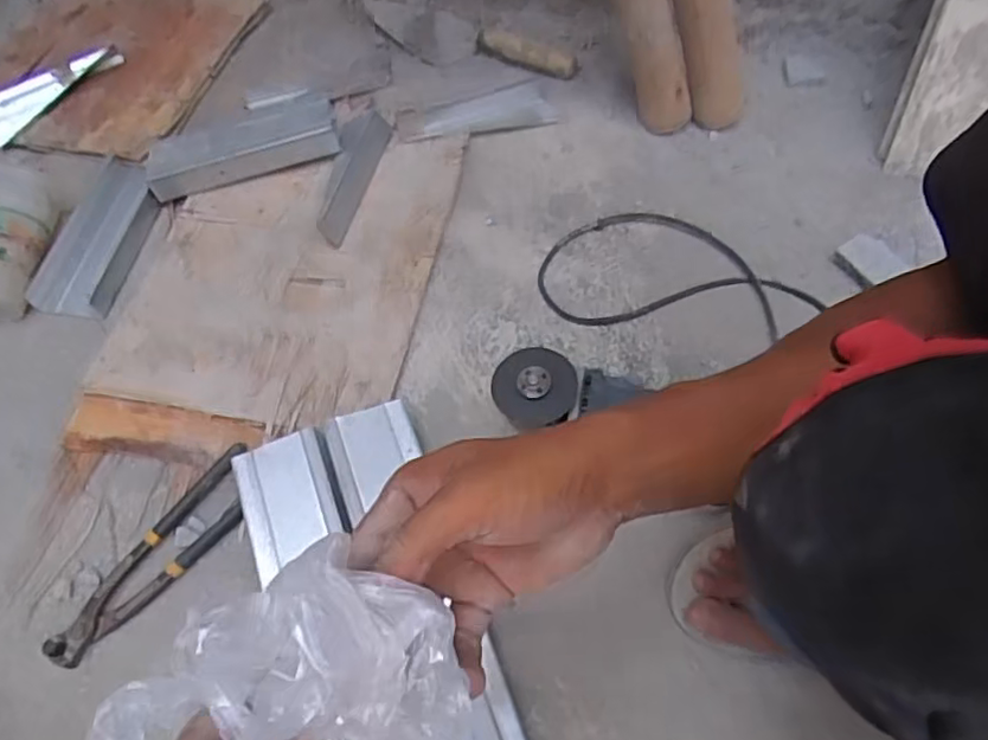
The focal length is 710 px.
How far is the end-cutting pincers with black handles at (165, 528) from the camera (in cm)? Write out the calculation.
Opposite edges: (246, 448), (45, 658)
Physical span ≈ 25.2 cm
Apparent span = √((246 − 45)² + (658 − 448)²) = 291 px
Depth = focal length × physical span ÷ apparent span = 710 × 25.2 ÷ 291 = 61.5 cm
